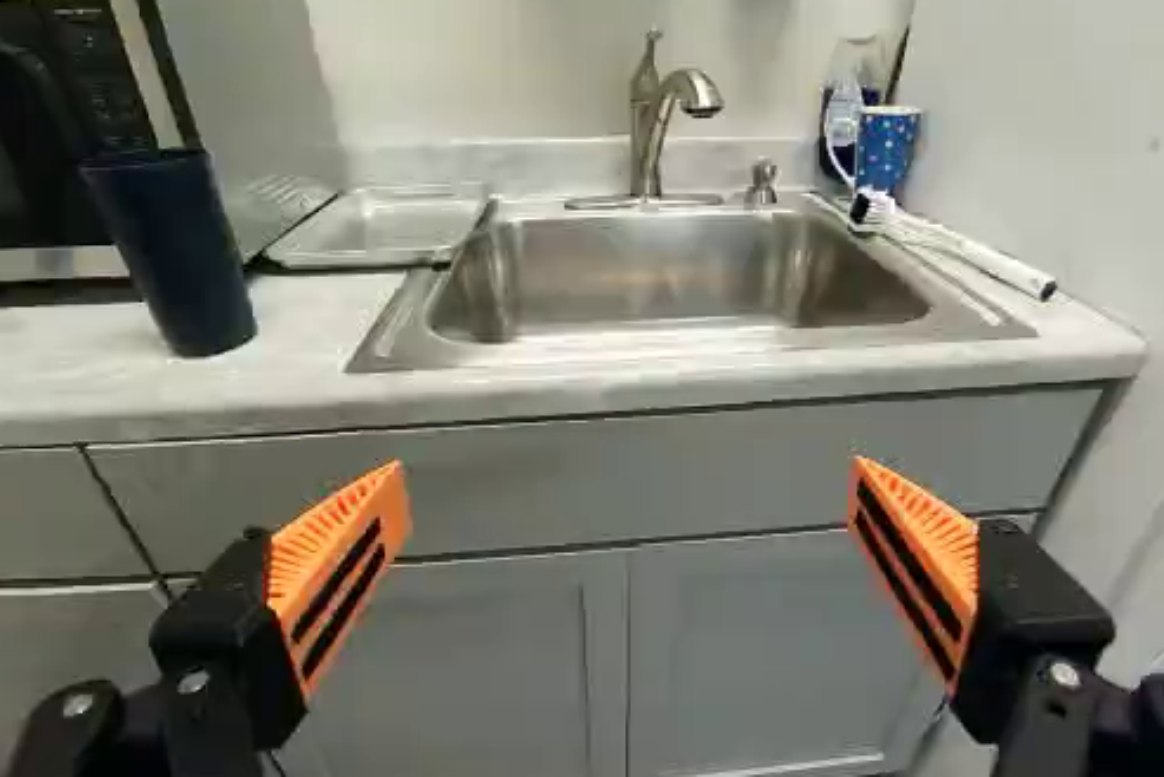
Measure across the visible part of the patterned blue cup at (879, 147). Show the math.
True size ≈ 8.4 cm
Opposite edges: (857, 144), (913, 152)
Size in the image = √((913 − 857)² + (152 − 144)²) = 57 px
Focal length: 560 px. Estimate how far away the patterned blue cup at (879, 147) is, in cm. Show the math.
Distance from the camera = focal length × true size ÷ size in the image = 560 × 8.4 ÷ 57 = 82.5 cm
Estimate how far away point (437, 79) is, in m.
0.911
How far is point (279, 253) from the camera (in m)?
0.667
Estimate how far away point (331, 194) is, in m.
0.853
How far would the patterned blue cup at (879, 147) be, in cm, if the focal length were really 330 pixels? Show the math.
Distance from the camera = focal length × true size ÷ size in the image = 330 × 8.4 ÷ 57 = 48.6 cm
